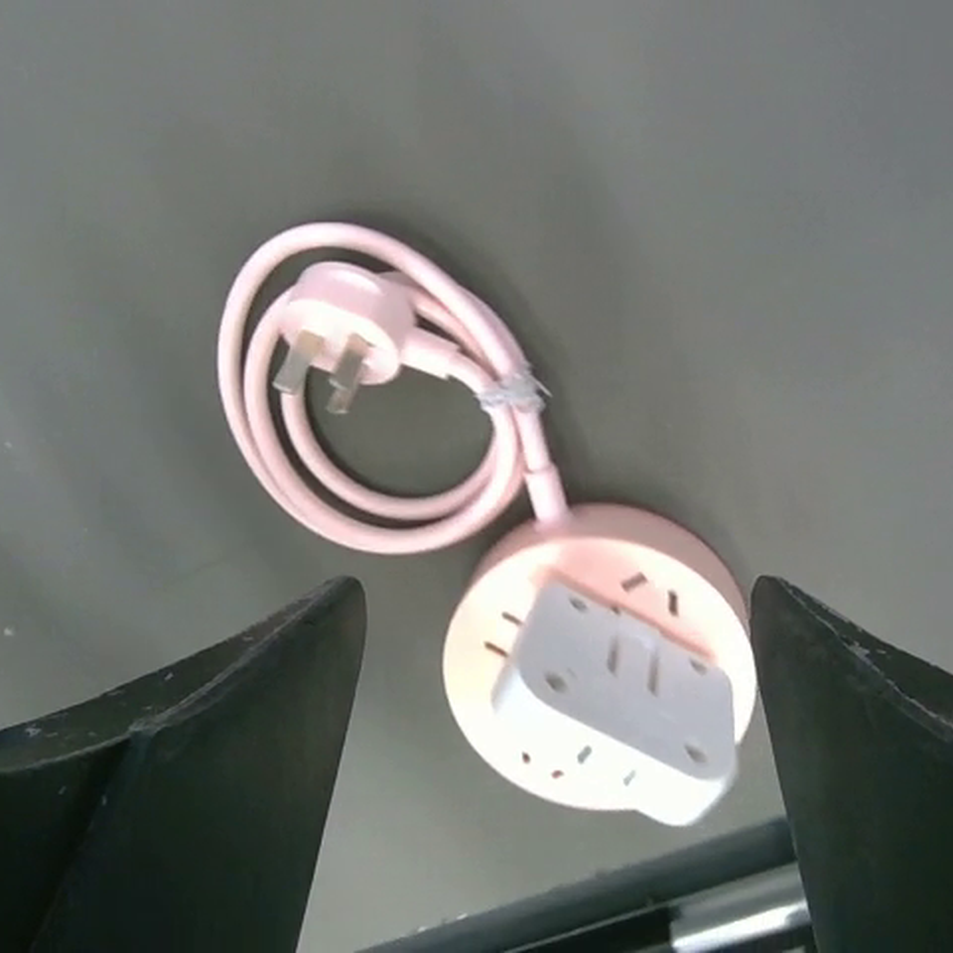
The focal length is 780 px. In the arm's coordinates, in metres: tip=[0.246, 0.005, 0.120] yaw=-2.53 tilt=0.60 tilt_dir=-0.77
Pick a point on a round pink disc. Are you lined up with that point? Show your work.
Round pink disc: pixel (632, 541)
Where the gripper would land if it went straight down: (605, 451)
Offset right in the image ≈ 0.010 m
Offset up in the image ≈ -0.022 m
Image right, in the arm's axes = (cos(yaw), sin(yaw)) = (cos(-2.53), sin(-2.53)) = (-0.819, -0.574)
Image up, in the arm's axes = (-sin(yaw), cos(yaw)) = (0.574, -0.819)
Move = offset right × image right + offset up × image up = 0.010 × (-0.819, -0.574) + (-0.022) × (0.574, -0.819) = (-0.021, 0.012) m
New position = tip + move = (0.246, 0.005) + (-0.021, 0.012) = (0.225, 0.017) m
Distance to move = √((-0.021)² + 0.012²) = 0.024 m
Lined up (within 0.02 m)? 0.024 ≥ 0.02, so no
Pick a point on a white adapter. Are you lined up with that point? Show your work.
White adapter: pixel (626, 699)
Where the gripper would land if it went straight down: (605, 451)
Offset right in the image ≈ 0.012 m
Offset up in the image ≈ -0.049 m
Image right, in the arm's axes = (cos(yaw), sin(yaw)) = (cos(-2.53), sin(-2.53)) = (-0.819, -0.574)
Image up, in the arm's axes = (-sin(yaw), cos(yaw)) = (0.574, -0.819)
Move = offset right × image right + offset up × image up = 0.012 × (-0.819, -0.574) + (-0.049) × (0.574, -0.819) = (-0.038, 0.033) m
New position = tip + move = (0.246, 0.005) + (-0.038, 0.033) = (0.208, 0.038) m
Distance to move = √((-0.038)² + 0.033²) = 0.050 m
Lined up (within 0.02 m)? 0.050 ≥ 0.02, so no
